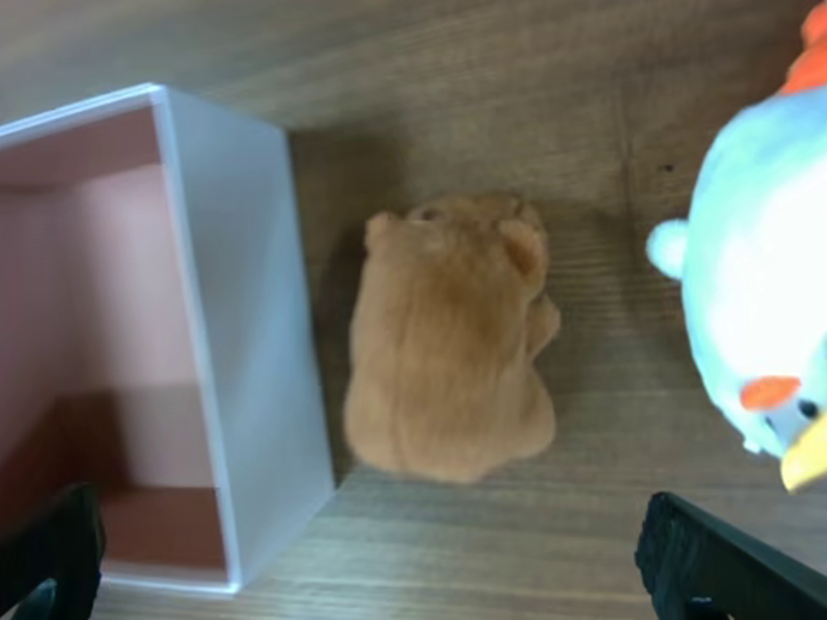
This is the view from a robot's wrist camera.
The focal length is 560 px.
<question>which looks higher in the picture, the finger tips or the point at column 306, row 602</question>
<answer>the finger tips</answer>
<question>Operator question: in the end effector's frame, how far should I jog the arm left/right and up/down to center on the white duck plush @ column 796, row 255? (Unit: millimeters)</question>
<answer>right: 107 millimeters, up: 24 millimeters</answer>
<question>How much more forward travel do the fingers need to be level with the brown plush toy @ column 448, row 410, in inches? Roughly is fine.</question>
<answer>3 inches</answer>
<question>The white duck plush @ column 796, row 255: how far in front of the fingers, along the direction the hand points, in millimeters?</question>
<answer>65 millimeters</answer>
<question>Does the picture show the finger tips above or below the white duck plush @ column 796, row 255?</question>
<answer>below</answer>
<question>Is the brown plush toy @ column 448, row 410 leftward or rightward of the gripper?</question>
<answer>right</answer>
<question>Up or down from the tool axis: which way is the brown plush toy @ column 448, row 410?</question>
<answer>down</answer>
